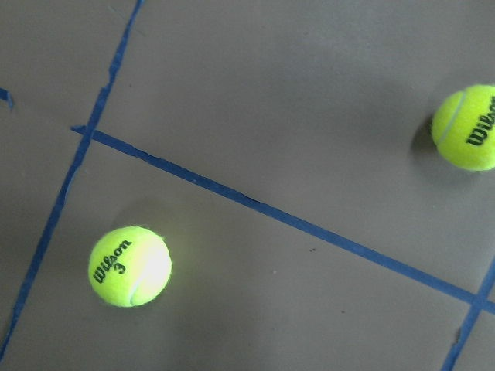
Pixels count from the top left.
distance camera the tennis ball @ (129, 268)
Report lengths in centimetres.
28.6cm.

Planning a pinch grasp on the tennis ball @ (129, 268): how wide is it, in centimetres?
Somewhere near 6.6cm.

